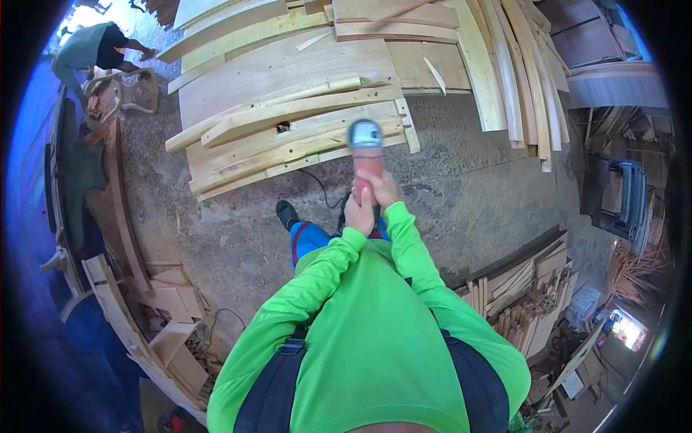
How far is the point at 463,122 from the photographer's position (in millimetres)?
1304

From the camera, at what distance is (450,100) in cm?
126.5

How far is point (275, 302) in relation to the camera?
39.1cm

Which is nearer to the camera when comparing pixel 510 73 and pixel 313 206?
pixel 510 73

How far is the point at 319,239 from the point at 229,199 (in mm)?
974

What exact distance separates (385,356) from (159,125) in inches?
83.16

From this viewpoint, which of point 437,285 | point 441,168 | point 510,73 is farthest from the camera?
point 441,168

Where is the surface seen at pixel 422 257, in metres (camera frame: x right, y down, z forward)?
(0.163, 0.100, 0.437)

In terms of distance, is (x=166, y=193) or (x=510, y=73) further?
(x=166, y=193)

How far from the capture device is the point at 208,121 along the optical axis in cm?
53.2

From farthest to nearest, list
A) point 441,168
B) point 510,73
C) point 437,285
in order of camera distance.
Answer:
point 441,168
point 510,73
point 437,285

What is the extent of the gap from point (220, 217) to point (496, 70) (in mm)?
1779

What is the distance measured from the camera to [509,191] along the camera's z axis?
1399 millimetres

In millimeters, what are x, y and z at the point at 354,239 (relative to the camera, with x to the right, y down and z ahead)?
(21, 66, 486)

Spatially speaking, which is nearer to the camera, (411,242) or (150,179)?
(411,242)

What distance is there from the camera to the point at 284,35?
1.746 ft

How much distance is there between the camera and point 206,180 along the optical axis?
1.871 feet

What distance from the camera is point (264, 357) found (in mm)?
242

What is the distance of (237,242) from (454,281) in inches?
67.08

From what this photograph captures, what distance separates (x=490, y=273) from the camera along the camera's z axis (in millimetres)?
1407

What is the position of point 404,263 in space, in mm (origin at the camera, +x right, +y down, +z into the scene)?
(128, 115, 452)

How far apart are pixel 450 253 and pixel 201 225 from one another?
1.878 metres

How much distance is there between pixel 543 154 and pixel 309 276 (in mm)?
818
